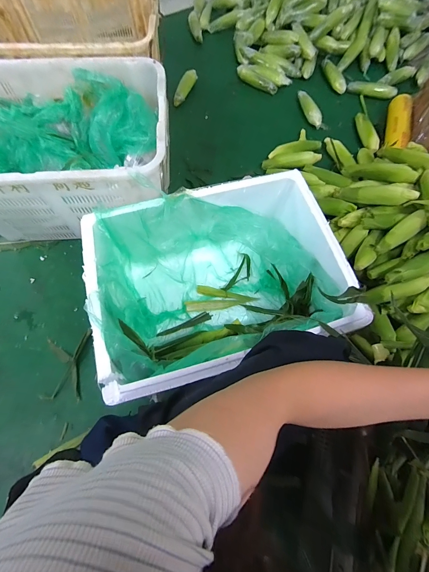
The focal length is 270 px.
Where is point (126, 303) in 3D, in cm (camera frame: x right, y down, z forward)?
(-22.9, 4.5, 70.0)

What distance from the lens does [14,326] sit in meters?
0.881

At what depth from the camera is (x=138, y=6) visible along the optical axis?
1.077m

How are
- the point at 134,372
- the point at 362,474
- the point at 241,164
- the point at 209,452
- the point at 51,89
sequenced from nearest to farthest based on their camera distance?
the point at 209,452, the point at 362,474, the point at 134,372, the point at 51,89, the point at 241,164

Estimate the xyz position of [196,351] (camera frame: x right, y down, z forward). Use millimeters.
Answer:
(-42, 157, 644)

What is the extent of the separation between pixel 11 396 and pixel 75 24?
1.455 metres

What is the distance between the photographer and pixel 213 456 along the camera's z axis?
190 mm

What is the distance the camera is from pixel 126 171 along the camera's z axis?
0.680 metres

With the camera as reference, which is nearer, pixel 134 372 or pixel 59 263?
pixel 134 372

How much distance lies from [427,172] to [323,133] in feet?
1.643

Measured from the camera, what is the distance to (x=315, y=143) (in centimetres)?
115.8

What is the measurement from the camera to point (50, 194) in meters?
0.757

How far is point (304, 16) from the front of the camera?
1.266 metres

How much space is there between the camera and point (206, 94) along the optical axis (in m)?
1.285

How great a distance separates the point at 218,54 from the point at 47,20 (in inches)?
30.31

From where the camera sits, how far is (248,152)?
1179 mm

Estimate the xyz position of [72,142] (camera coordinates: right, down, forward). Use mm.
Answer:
(-474, -478, 899)

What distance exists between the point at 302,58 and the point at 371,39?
0.351 m

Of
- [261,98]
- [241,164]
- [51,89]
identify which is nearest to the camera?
[51,89]

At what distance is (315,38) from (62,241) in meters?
1.489

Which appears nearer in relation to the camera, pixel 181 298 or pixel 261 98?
pixel 181 298

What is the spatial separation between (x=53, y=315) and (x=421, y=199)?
122.8cm
